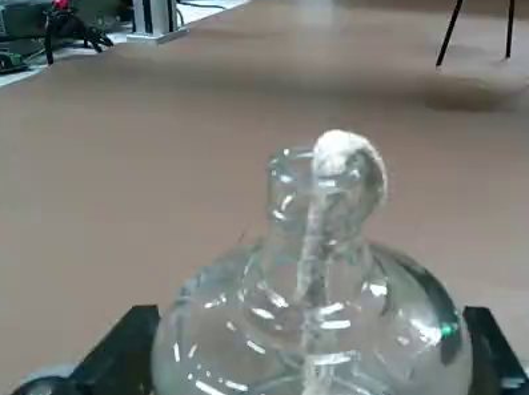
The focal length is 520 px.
The white wick at (347, 150) is the target. How far do I shift sideways and vertically to align?
[A] 0.4 inches to the right, 2.1 inches up
[B] 0.4 inches to the right, 2.1 inches down
[A]
How far off are the gripper fingertips from the alcohol lamp at (313, 363)?
[A] 2.0 inches
[B] 1.1 inches
[C] 3.6 inches
[D] 0.6 inches
[A]
